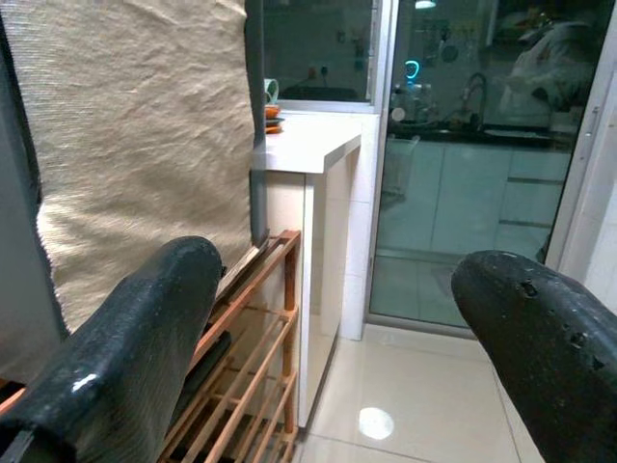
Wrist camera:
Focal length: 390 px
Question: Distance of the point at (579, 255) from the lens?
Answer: 109.8 centimetres.

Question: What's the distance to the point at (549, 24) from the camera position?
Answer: 102.7 centimetres.

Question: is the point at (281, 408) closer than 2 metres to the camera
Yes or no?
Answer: Yes.

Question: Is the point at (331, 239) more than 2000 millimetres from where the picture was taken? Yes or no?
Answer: No.

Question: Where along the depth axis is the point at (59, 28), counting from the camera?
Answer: 26.1 centimetres.

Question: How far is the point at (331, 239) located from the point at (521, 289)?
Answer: 90.8 centimetres.

